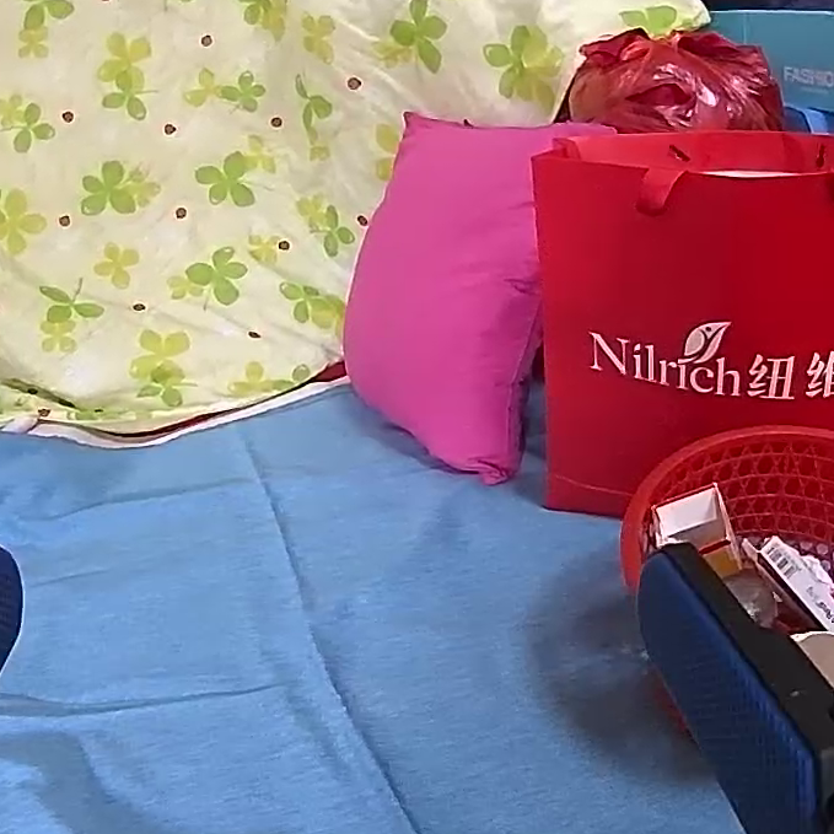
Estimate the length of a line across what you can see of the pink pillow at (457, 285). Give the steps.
Actual span ≈ 36.3 cm
Edge pixels: (416, 440), (501, 127)
Span in the image = √((501 - 416)² + (440 - 127)²) = 324 px
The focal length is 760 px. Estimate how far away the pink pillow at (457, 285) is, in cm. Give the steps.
Distance from the camera = focal length · actual span / span in the image = 760 · 36.3 / 324 = 85.1 cm
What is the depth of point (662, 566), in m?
0.105
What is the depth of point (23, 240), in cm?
120.8
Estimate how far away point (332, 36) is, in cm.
103.2
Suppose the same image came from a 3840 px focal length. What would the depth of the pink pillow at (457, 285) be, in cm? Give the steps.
Distance from the camera = focal length · actual span / span in the image = 3840 · 36.3 / 324 = 430.2 cm
